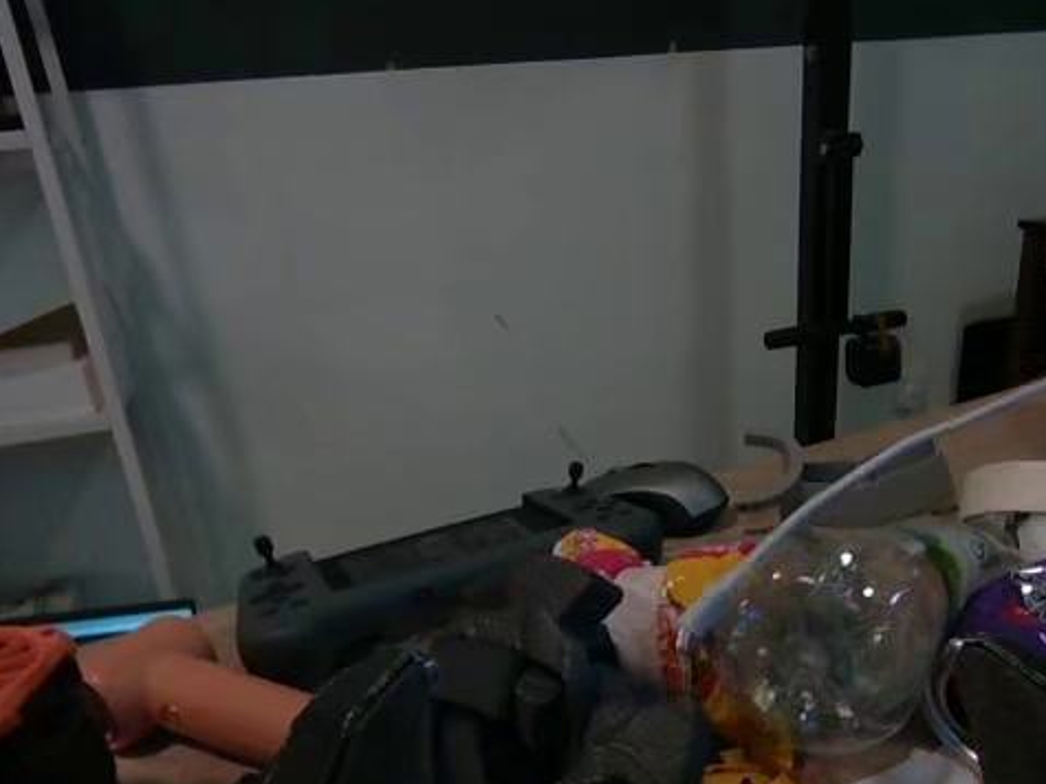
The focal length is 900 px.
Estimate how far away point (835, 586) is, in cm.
27.2
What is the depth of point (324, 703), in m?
0.089
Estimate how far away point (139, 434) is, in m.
1.306
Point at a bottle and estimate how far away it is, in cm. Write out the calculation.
Position in the image: (829, 635)
Opposite edges: (768, 555), (929, 666)
Span in the image = sqrt((929 - 768)^2 + (666 - 555)^2) = 196 px
Real span ≈ 5.9 cm
Depth = focal length * real span / span in the image = 900 * 5.9 / 196 = 27.1 cm
